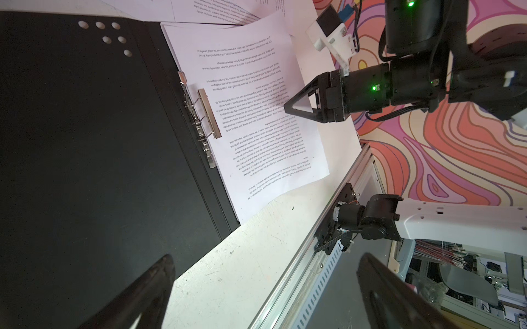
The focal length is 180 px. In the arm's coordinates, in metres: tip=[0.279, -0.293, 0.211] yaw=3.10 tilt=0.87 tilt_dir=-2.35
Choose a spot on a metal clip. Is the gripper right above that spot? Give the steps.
Metal clip: pixel (209, 113)
Spot straight below the gripper: (171, 219)
Gap right in the picture: about 0.038 m
Gap up in the picture: about 0.141 m
Picture right, in the arm's axes = (cos(yaw), sin(yaw)) = (cos(3.10), sin(3.10)) = (-0.999, 0.042)
Picture up, in the arm's axes = (-sin(yaw), cos(yaw)) = (-0.042, -0.999)
Move = gap right * picture right + gap up * picture up = 0.038 * (-0.999, 0.042) + 0.141 * (-0.042, -0.999) = (-0.044, -0.139) m
New position = tip + move = (0.279, -0.293) + (-0.044, -0.139) = (0.235, -0.432) m
Distance to move = sqrt((-0.044)^2 + (-0.139)^2) = 0.146 m
Lined up (within 0.02 m)? 0.146 >= 0.02, so no
